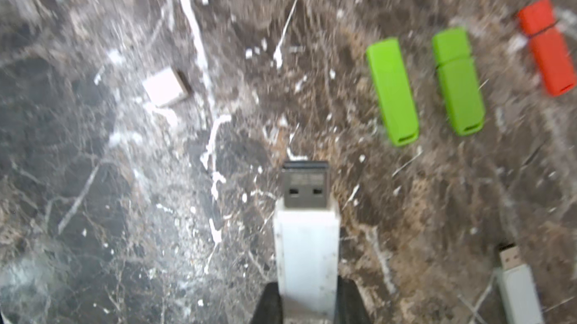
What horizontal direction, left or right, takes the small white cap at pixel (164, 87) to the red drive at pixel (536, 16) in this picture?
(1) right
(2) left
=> (1) right
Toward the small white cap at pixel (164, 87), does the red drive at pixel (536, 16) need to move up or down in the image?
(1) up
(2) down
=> (2) down
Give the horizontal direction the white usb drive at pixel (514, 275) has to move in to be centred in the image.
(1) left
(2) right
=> (1) left
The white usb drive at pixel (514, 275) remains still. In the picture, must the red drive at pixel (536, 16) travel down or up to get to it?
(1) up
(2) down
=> (2) down
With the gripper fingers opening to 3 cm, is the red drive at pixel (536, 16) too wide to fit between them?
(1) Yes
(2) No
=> (2) No
